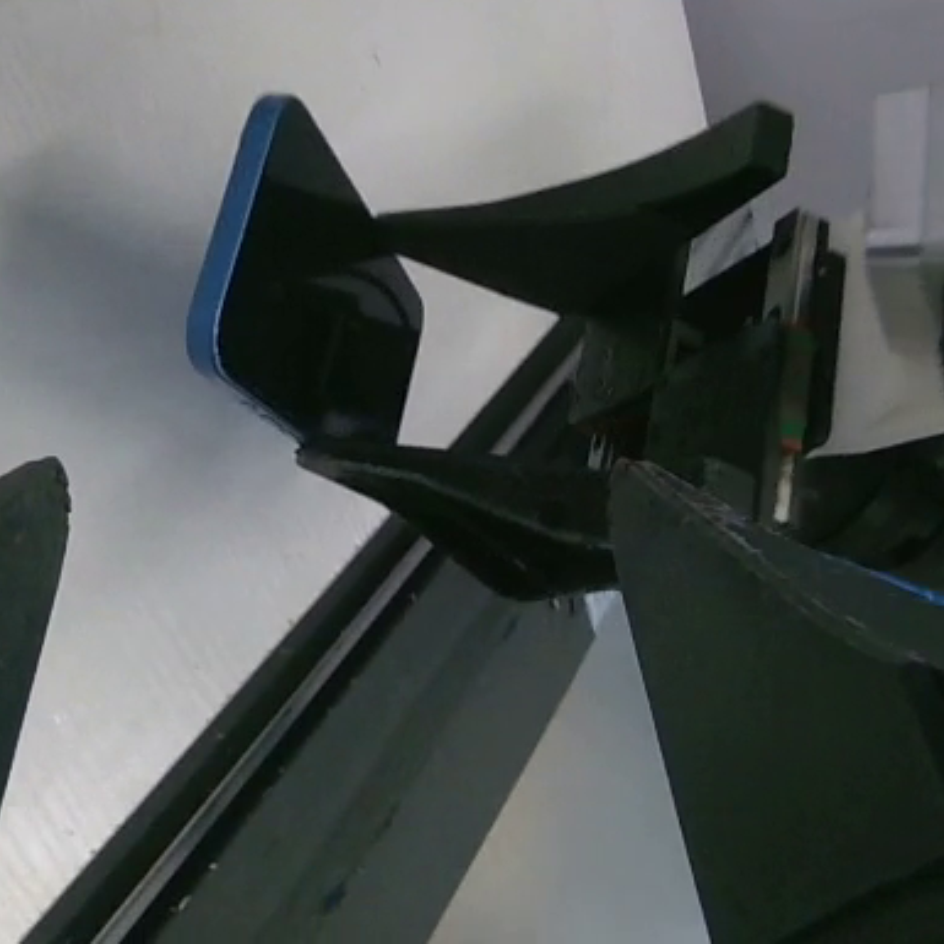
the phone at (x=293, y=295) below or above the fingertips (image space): Above
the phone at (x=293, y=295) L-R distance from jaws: Left 0.7 cm
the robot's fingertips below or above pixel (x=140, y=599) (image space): Above
